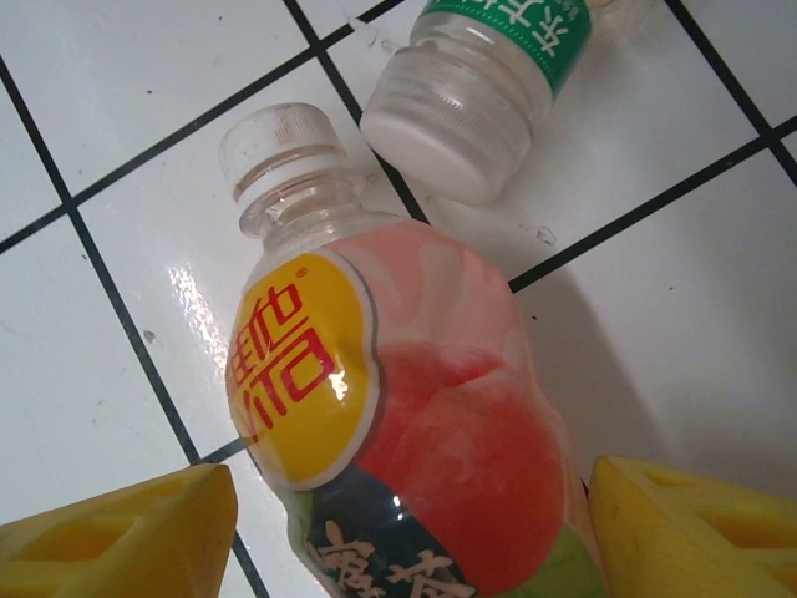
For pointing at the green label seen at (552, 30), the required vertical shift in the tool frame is up.
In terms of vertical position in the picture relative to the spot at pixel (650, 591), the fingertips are further up.
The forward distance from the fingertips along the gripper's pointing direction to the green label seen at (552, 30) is 5.4 cm.
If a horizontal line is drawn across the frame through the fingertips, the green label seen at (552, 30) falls above it.
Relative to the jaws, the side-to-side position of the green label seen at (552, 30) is 3.1 cm to the right.
